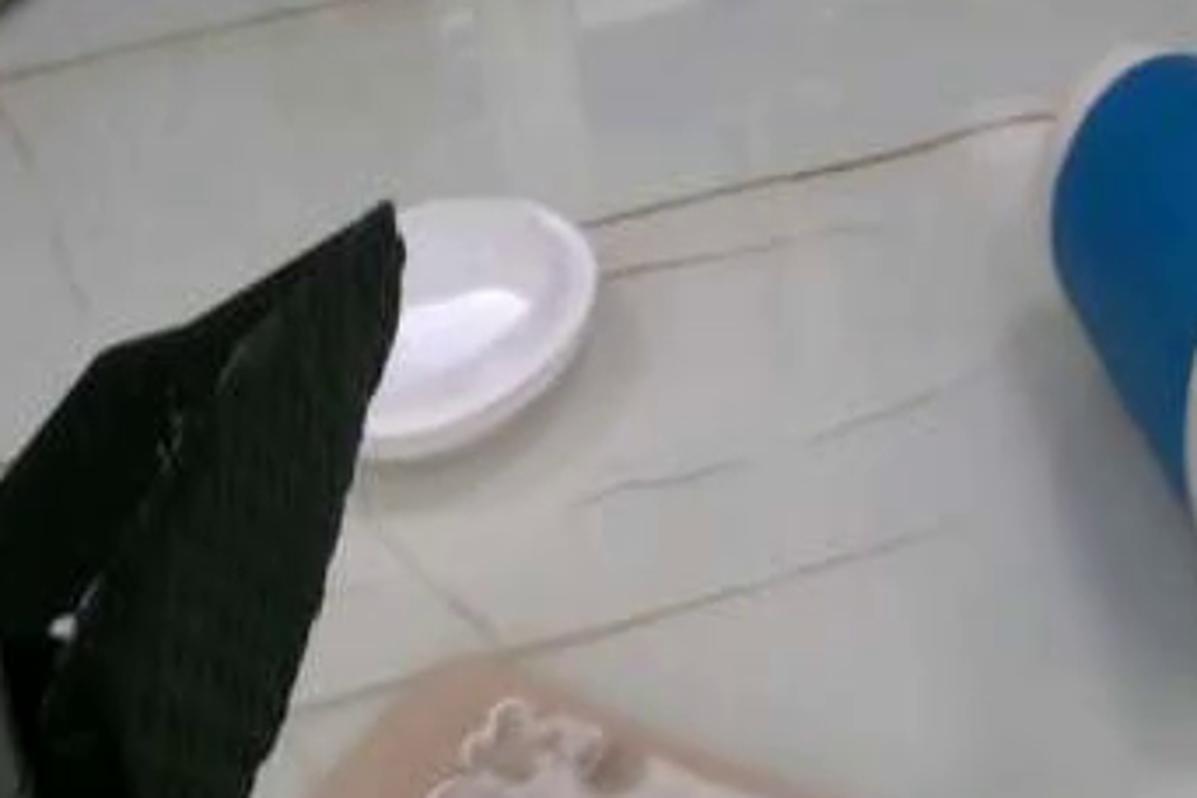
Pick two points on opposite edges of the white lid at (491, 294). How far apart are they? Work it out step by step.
Real span ≈ 7.5 cm
Edges: (467, 444), (508, 198)
Span in pixels = √((508 − 467)² + (444 − 198)²) = 249 px
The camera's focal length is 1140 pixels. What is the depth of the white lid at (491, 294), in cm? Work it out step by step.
Depth = focal length × real span / span in pixels = 1140 × 7.5 / 249 = 34.3 cm
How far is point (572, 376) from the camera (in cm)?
33.2
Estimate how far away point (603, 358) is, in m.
0.336
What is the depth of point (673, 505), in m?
0.289
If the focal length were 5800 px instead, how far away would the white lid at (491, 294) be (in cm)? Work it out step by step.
Depth = focal length × real span / span in pixels = 5800 × 7.5 / 249 = 174.7 cm
